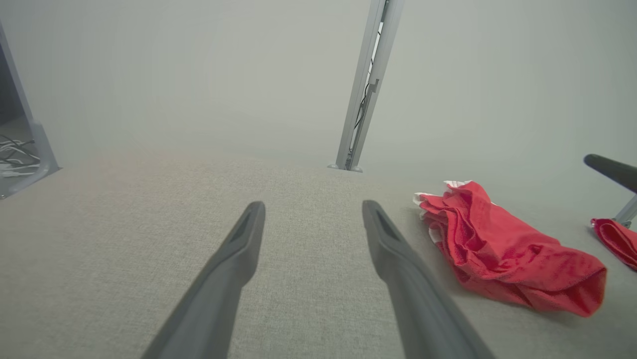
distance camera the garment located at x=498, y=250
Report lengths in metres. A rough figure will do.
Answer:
0.21 metres
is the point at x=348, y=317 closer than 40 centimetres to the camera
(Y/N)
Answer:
Y
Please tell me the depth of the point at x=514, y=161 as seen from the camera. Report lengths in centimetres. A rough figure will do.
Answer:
73 centimetres
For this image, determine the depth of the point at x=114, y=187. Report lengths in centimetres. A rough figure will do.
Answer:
30 centimetres
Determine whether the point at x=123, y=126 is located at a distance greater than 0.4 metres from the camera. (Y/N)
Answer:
Y
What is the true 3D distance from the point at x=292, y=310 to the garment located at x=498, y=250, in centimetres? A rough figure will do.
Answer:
19 centimetres
